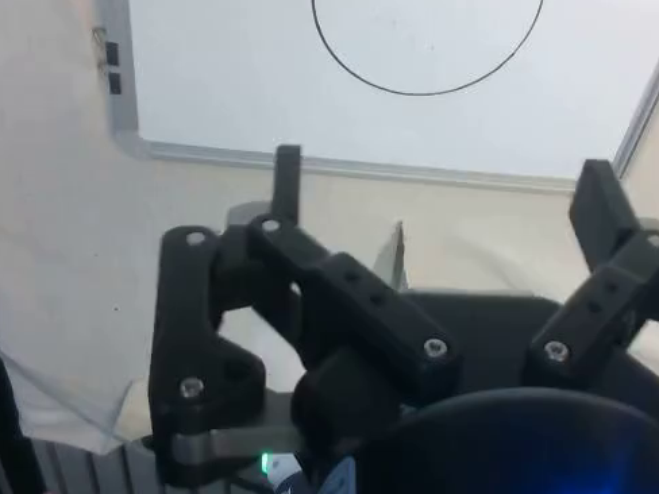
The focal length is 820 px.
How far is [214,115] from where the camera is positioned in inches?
24.16

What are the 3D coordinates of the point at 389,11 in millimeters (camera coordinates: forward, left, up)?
(553, -40, 156)

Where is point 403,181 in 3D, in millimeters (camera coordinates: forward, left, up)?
(659, -59, 52)

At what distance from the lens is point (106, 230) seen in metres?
0.707

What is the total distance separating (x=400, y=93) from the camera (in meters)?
0.598

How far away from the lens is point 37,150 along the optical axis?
0.649 meters

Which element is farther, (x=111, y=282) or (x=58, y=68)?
(x=111, y=282)

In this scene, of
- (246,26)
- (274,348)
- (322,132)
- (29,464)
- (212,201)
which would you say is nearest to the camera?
(246,26)

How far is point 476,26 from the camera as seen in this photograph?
22.08 inches

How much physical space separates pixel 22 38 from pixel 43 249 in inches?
8.15

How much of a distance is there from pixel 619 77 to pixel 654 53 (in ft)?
0.090

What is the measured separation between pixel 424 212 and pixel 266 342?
0.749ft

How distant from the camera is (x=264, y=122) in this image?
0.618 meters

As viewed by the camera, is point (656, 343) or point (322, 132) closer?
point (322, 132)

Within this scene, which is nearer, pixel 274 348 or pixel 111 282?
pixel 111 282

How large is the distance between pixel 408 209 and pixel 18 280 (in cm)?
35.9

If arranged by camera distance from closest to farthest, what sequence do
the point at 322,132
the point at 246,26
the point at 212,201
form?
the point at 246,26
the point at 322,132
the point at 212,201

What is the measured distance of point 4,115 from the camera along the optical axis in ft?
2.056

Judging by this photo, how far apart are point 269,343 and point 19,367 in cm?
25.6

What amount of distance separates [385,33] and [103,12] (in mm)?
189

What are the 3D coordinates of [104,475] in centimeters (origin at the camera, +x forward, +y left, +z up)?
(98.8, 27.1, -27.6)

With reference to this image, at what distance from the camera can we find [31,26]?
575 mm

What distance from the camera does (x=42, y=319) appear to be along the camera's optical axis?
0.789m
